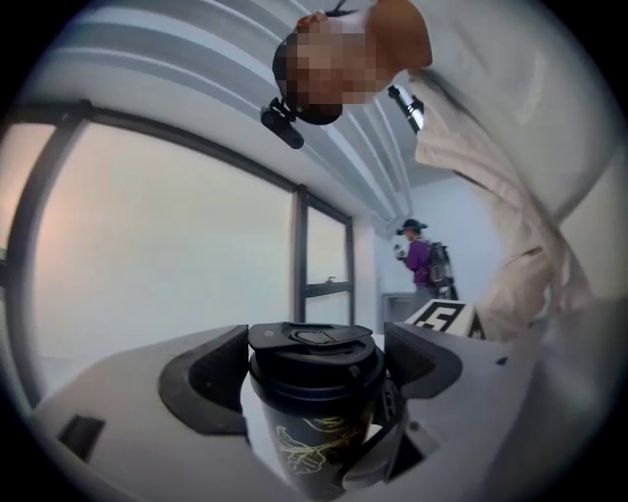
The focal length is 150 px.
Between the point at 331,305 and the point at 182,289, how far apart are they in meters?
1.398

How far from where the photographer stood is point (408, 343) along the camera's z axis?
6.9cm

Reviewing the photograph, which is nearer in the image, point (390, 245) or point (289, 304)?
point (289, 304)

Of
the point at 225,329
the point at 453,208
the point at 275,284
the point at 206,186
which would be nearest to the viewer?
the point at 225,329

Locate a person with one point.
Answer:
(416, 257)

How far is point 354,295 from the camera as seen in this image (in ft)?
6.593

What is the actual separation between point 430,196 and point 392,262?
1215 mm

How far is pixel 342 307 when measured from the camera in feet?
6.052

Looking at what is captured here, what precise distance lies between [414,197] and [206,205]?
259.1cm

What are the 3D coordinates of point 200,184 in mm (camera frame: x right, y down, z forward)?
(-699, -413, 700)

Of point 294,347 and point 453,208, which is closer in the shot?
point 294,347

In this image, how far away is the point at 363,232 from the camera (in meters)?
2.043

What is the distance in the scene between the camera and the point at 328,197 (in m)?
1.706

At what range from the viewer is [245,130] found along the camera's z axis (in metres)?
0.749

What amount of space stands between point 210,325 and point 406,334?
95.6 centimetres

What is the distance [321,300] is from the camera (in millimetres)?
1481

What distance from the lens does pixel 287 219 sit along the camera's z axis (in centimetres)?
124.1

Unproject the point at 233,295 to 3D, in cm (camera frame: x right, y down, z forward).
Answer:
(-51.9, 25.4, 81.5)
